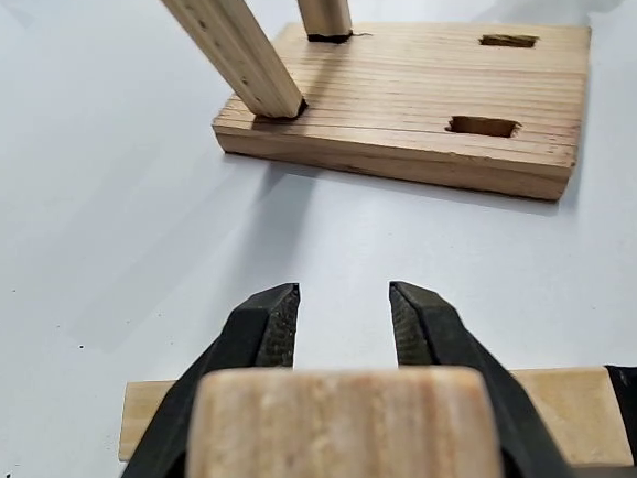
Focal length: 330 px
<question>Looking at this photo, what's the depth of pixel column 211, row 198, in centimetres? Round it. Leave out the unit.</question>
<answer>25</answer>
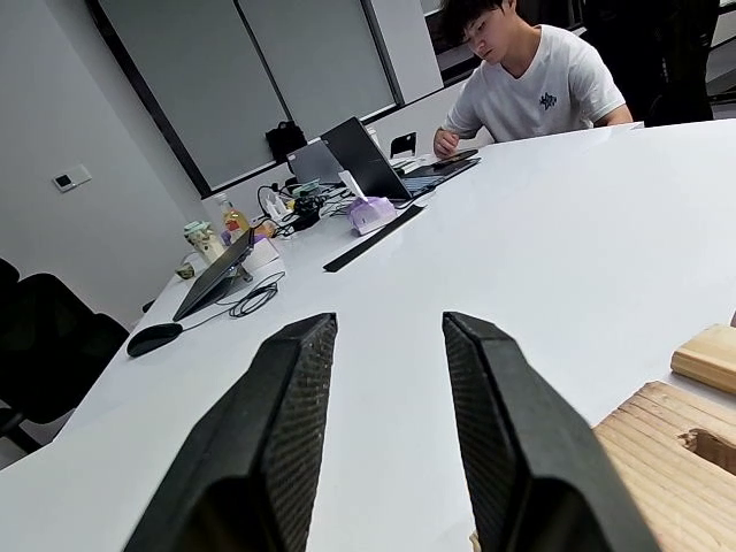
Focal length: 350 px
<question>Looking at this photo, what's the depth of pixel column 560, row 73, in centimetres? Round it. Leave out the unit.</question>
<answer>94</answer>
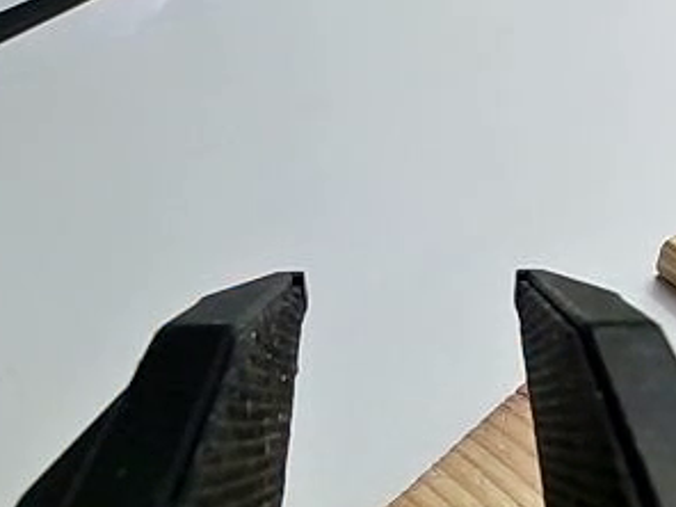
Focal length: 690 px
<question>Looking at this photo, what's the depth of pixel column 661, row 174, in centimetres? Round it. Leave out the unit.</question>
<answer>30</answer>
